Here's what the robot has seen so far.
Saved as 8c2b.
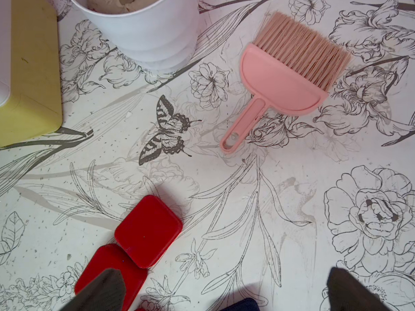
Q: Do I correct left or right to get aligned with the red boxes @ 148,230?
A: left
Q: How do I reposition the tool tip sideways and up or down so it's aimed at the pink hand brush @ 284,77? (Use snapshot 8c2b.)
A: 7.5 cm right, 4.0 cm up
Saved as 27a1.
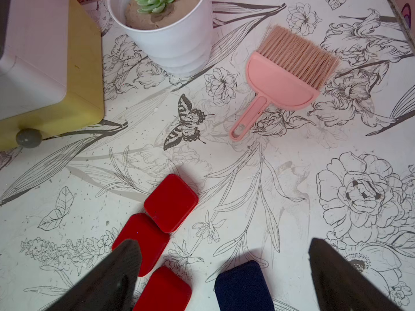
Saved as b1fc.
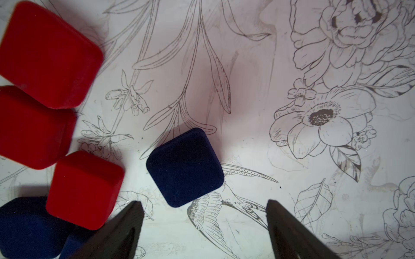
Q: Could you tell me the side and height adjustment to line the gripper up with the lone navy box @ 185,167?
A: 1.7 cm left, 0.3 cm up
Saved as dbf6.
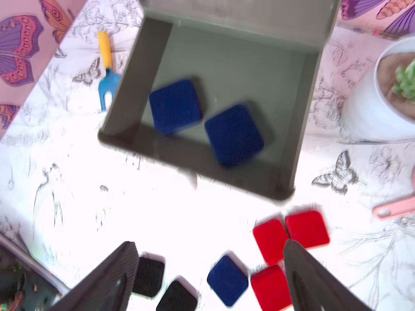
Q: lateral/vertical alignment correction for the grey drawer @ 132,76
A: 9.3 cm left, 7.1 cm up
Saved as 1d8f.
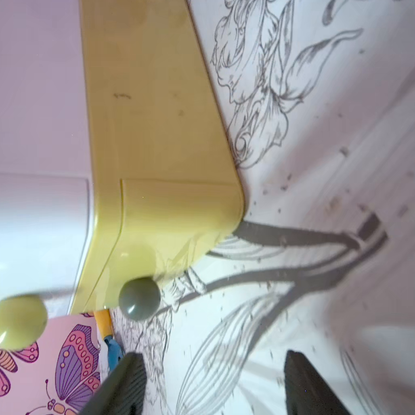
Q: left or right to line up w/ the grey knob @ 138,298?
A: left
